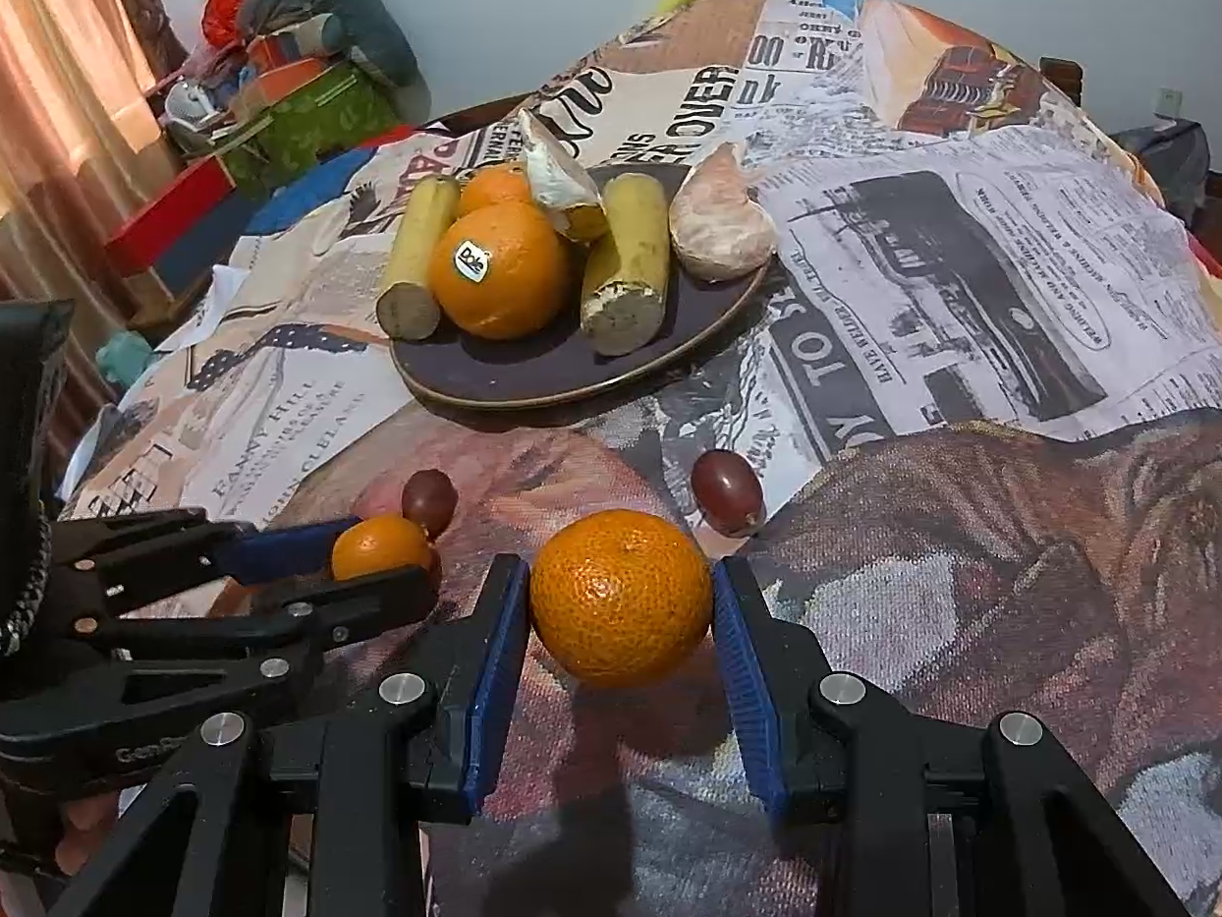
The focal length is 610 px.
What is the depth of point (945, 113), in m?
0.360
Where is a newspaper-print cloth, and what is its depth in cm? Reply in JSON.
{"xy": [1027, 447], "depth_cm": 18.0}
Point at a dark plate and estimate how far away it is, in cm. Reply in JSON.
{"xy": [553, 368], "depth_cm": 26.2}
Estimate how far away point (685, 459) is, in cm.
20.7
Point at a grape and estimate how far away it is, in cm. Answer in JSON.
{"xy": [728, 491], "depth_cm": 18.0}
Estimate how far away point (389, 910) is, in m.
0.041
